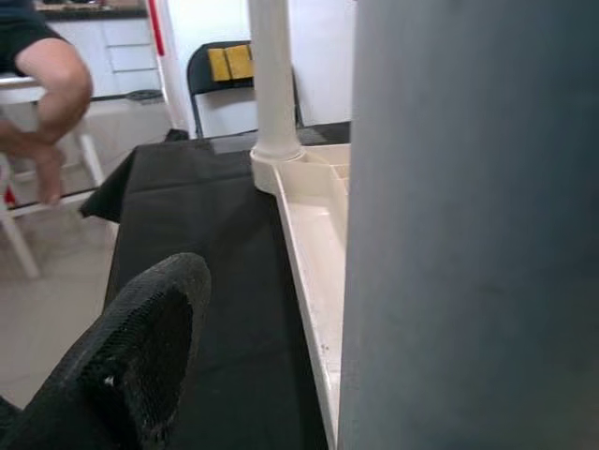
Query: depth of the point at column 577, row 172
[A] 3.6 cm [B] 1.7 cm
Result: A
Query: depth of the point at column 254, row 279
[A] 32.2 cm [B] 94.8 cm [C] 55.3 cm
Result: A
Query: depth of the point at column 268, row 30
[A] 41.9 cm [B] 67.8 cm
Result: A
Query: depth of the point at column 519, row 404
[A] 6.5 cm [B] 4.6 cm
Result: B
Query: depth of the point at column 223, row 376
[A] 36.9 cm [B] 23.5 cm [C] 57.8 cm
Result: B
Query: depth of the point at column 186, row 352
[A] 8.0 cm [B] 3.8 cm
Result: A
